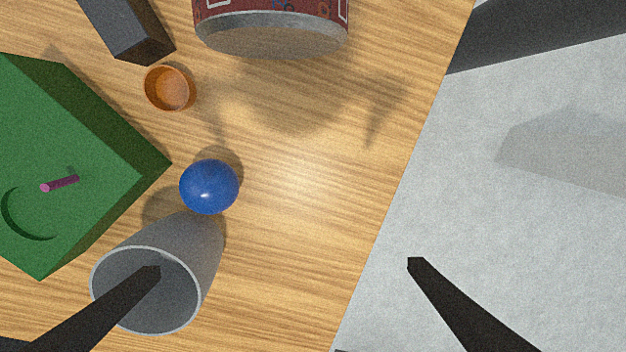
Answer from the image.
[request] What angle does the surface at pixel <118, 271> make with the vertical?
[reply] approximately 2°
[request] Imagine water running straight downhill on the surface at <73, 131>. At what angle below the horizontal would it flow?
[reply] approximately 0°
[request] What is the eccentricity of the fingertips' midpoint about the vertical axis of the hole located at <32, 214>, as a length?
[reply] approximately 180mm
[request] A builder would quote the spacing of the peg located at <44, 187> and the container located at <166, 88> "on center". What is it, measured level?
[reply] approximately 80mm
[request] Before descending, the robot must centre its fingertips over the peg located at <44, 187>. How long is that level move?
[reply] approximately 146mm
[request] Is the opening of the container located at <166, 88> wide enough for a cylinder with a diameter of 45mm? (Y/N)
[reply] N
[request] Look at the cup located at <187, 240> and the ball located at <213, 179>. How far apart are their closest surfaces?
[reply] approximately 12mm
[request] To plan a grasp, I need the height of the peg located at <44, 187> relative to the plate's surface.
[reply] approximately 20mm
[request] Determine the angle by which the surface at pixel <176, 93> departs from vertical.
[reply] approximately 90°
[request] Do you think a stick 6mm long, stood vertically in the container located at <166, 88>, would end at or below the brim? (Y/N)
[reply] Y
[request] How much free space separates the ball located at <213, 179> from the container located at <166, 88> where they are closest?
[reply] approximately 38mm
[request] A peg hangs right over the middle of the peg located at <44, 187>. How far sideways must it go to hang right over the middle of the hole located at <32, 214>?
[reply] approximately 44mm
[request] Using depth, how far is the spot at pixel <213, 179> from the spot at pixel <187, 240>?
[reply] approximately 46mm
